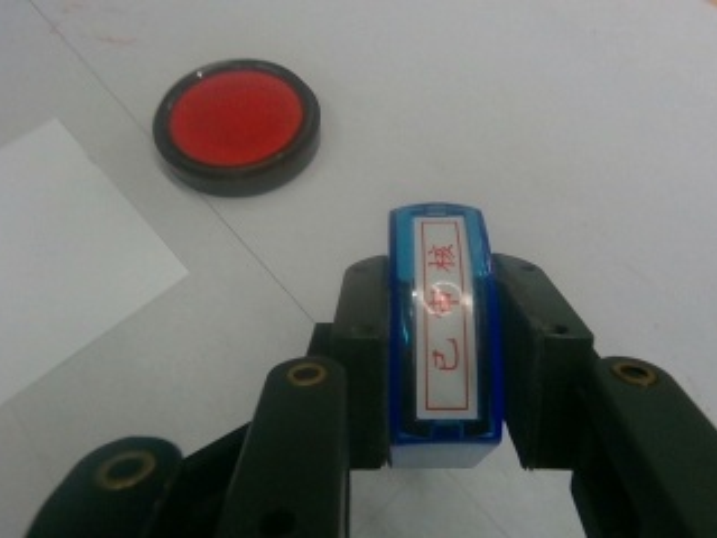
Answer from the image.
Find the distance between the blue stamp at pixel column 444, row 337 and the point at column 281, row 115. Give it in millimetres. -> 156
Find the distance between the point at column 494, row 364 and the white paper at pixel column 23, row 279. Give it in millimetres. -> 181
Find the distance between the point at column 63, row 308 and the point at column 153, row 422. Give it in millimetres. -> 57
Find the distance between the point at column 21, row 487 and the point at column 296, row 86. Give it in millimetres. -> 175
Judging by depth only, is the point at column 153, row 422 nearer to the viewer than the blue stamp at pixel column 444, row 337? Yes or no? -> No.
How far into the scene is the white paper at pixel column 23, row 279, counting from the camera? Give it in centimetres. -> 18.8
